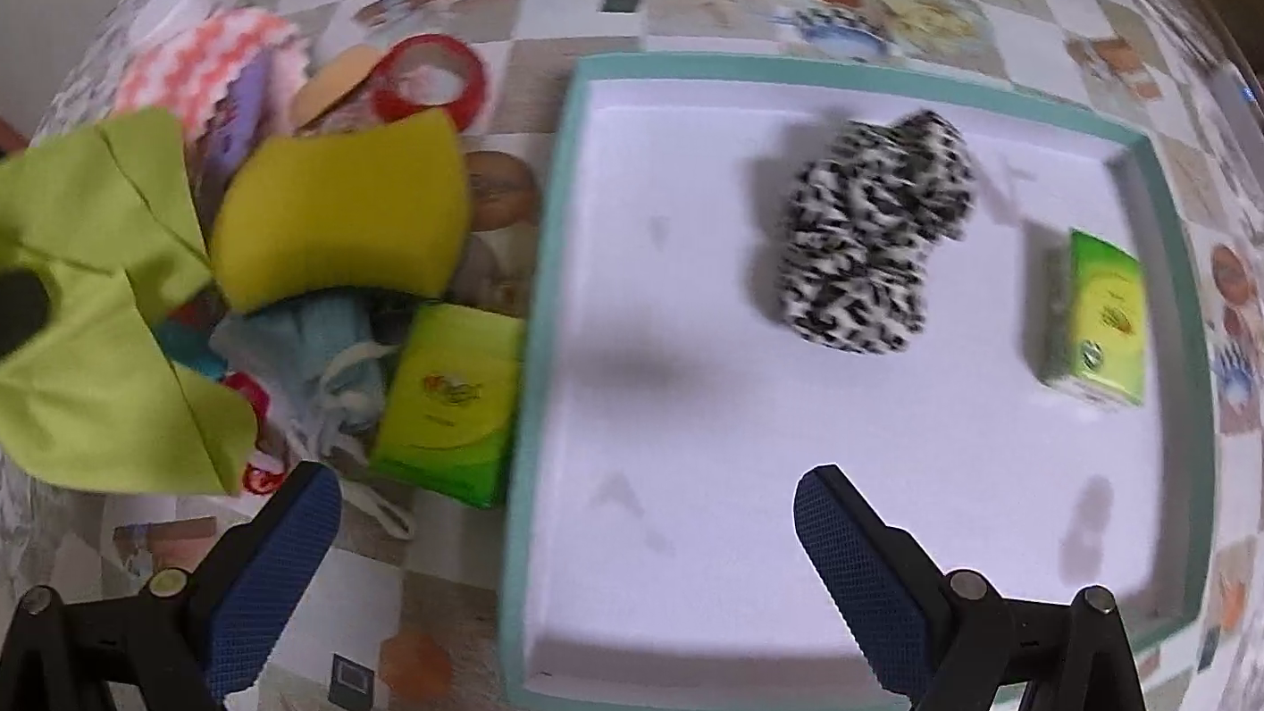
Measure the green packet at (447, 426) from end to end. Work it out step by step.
True size ≈ 6.2 cm
Edges: (432, 490), (477, 310)
Size in the image = √((477 − 432)² + (490 − 310)²) = 186 px
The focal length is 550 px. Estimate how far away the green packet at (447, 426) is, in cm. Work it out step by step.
Depth = focal length × true size / size in the image = 550 × 6.2 / 186 = 18.3 cm
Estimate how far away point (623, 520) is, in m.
0.173
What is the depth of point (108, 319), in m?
0.110
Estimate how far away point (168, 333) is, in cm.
19.0
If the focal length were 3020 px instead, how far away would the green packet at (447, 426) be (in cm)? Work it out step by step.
Depth = focal length × true size / size in the image = 3020 × 6.2 / 186 = 100.7 cm
